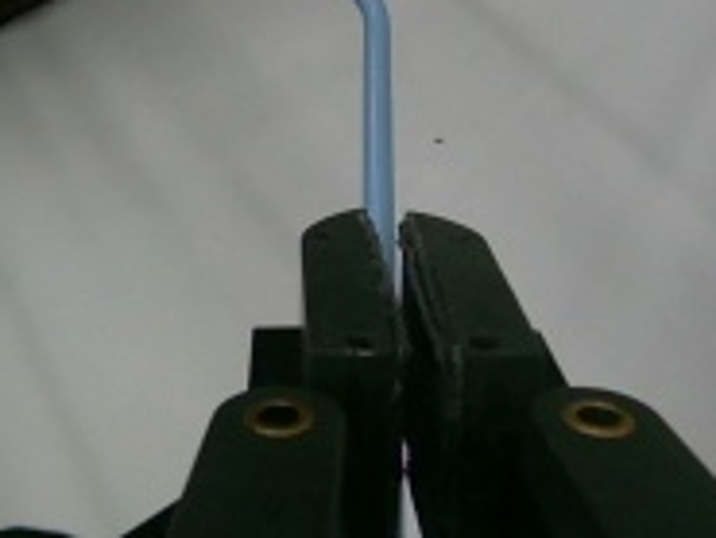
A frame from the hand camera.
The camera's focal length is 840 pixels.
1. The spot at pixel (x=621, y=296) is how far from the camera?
Approximately 0.203 metres
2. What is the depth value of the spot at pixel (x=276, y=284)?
Approximately 0.221 metres
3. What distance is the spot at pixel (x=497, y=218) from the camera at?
Approximately 0.221 metres
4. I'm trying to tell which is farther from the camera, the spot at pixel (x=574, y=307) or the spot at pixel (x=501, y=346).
The spot at pixel (x=574, y=307)
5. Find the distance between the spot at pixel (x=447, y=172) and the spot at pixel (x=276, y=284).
Approximately 0.056 metres
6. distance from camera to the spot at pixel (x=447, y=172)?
Approximately 0.231 metres
